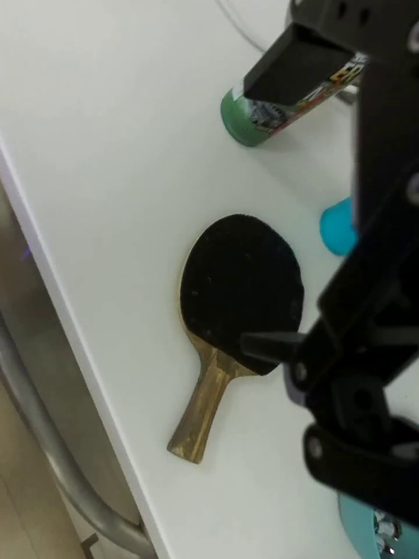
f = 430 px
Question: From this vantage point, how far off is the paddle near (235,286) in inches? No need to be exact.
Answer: Around 17 inches.

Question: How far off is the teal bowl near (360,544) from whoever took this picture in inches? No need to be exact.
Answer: About 17 inches.

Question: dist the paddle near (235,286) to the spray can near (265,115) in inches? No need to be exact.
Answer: Roughly 7 inches in a straight line.

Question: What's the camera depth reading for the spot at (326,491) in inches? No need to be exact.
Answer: It's about 18 inches away.

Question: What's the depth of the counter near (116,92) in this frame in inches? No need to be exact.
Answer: Maybe 16 inches.

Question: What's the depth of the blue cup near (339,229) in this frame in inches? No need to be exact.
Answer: The depth is 20 inches.

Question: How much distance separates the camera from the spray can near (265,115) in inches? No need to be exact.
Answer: It's 17 inches away.

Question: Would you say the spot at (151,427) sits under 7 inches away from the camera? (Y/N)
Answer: N.

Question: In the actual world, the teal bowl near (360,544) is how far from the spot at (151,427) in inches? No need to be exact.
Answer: They're about 10 inches apart.

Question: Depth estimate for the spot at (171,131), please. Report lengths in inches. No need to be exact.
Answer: The spot at (171,131) sits about 17 inches away.

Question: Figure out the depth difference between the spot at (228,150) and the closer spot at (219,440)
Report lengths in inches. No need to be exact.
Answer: 3 inches.

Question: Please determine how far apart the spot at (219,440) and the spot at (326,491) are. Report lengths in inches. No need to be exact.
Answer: 6 inches or so.

